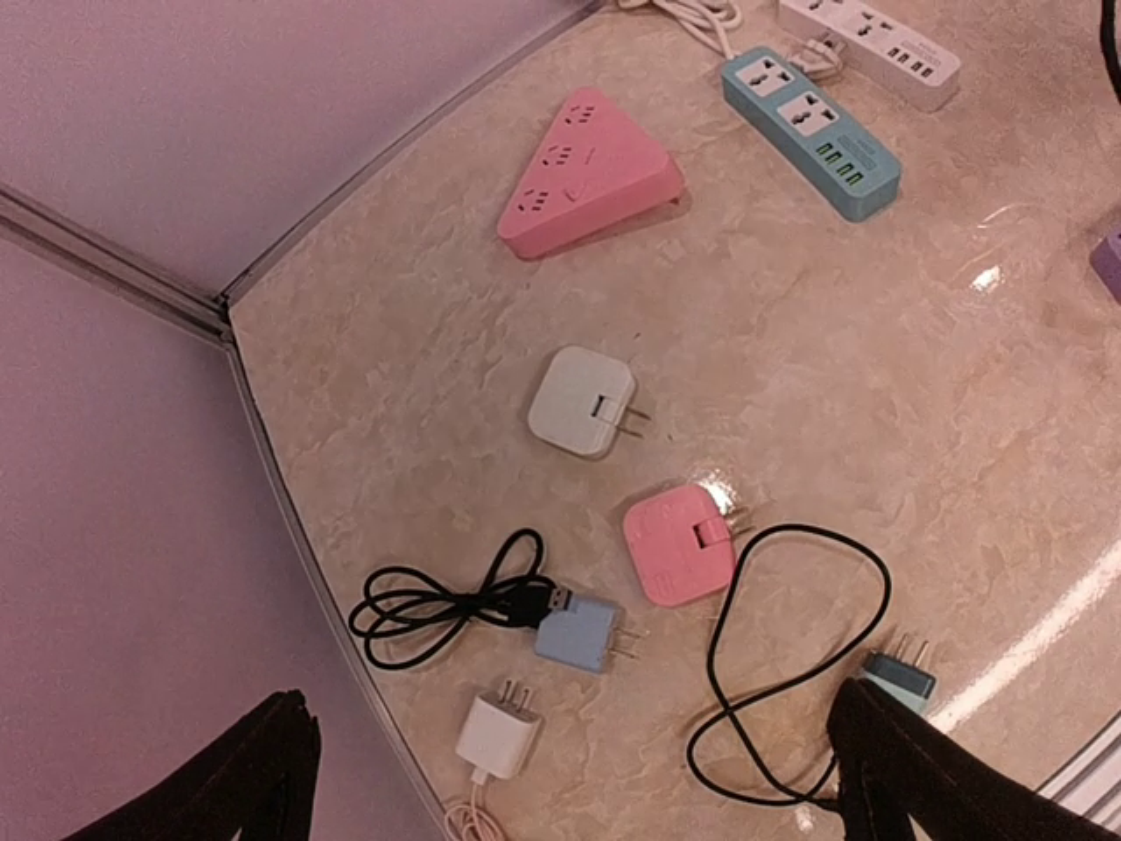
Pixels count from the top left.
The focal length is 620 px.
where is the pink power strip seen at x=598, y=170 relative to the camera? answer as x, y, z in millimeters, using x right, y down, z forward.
25, -173, 404

